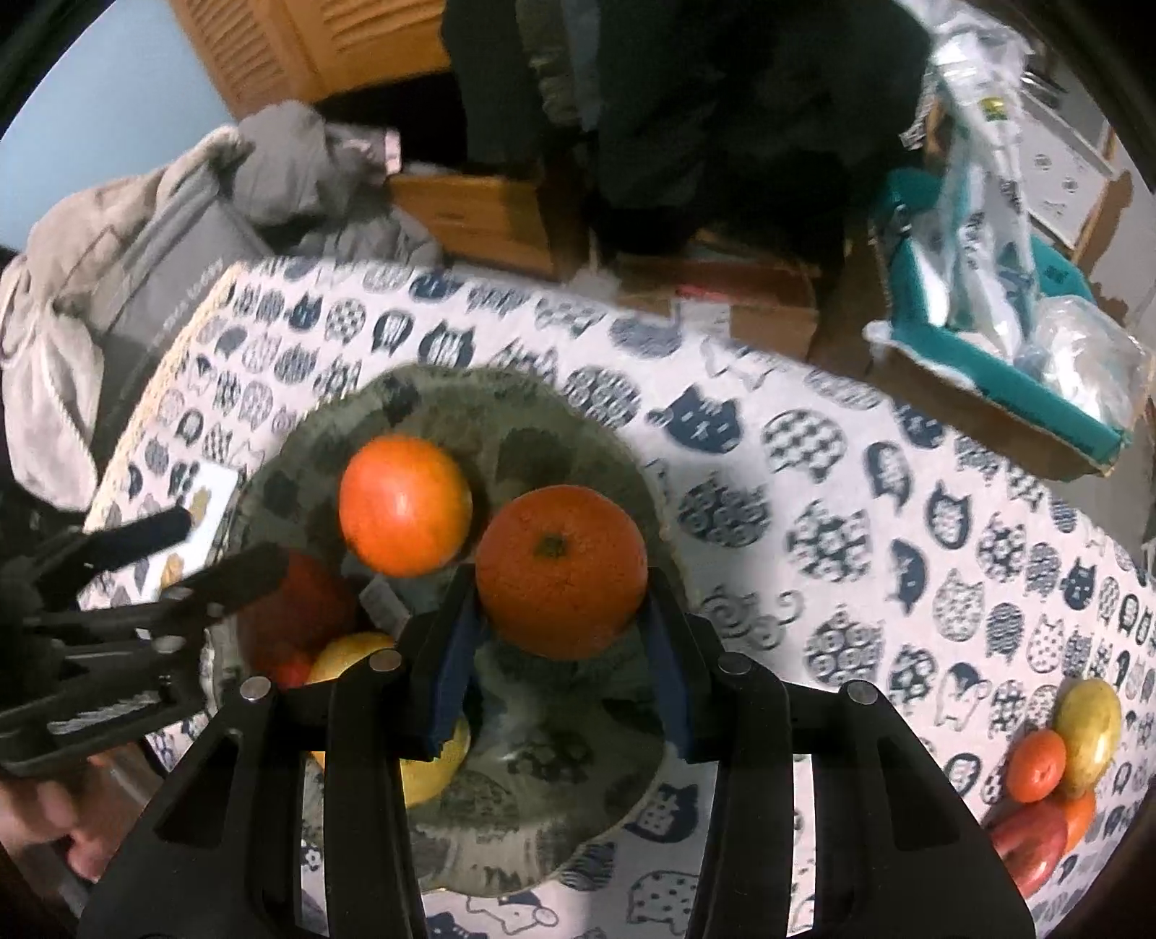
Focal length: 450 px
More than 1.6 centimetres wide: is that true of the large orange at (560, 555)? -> yes
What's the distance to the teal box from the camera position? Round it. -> 26 centimetres from the camera.
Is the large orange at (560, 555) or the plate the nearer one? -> Closer: the large orange
